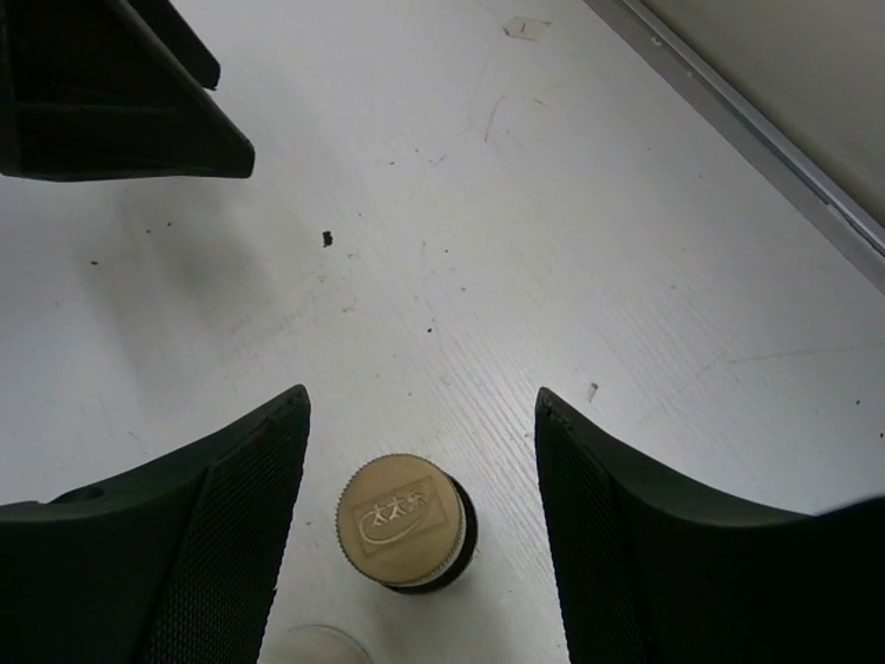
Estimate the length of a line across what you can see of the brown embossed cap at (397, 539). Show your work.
Actual size ≈ 2.7 cm
Endpoints: (376, 579), (437, 468)
Apparent size = √((437 - 376)² + (579 - 468)²) = 127 px
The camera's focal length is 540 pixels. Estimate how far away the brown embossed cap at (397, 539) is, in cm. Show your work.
Depth = focal length × actual size / apparent size = 540 × 2.7 / 127 = 11.5 cm
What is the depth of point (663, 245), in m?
0.31
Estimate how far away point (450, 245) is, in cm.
31.7
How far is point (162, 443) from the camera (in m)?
0.28
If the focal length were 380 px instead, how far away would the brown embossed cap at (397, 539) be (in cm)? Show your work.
Depth = focal length × actual size / apparent size = 380 × 2.7 / 127 = 8.1 cm
